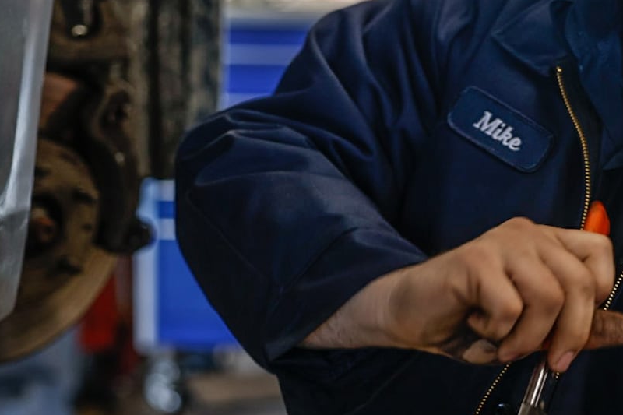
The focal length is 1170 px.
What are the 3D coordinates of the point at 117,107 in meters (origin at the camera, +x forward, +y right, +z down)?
(1.34, -0.22, -0.11)

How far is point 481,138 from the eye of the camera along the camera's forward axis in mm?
1006

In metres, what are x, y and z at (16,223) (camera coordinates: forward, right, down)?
(0.98, -0.24, 0.01)

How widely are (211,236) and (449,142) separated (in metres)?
0.22

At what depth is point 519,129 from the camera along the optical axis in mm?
1000

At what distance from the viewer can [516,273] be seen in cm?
74

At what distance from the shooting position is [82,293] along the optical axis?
1.38 m

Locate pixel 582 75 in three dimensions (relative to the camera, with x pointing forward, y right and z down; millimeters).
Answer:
(984, 232, -113)

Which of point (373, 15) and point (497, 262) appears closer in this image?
point (497, 262)

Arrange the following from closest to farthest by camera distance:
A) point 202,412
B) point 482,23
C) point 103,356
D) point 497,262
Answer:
point 497,262
point 482,23
point 202,412
point 103,356

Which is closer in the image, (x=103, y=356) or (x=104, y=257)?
(x=104, y=257)

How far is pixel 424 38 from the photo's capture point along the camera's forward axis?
109 cm

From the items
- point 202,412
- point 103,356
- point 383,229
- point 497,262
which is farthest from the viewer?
point 103,356

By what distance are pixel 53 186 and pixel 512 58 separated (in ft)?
1.75

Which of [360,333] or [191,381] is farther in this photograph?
[191,381]

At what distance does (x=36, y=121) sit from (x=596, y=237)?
49 centimetres

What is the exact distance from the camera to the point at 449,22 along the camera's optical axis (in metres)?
1.07

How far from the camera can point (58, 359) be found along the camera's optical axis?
3.19 m

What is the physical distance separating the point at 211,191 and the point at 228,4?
2473mm

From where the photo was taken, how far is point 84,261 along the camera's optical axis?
1321 millimetres

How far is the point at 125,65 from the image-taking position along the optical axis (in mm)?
1406

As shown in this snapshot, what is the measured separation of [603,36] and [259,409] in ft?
6.04

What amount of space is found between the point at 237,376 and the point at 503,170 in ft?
6.84
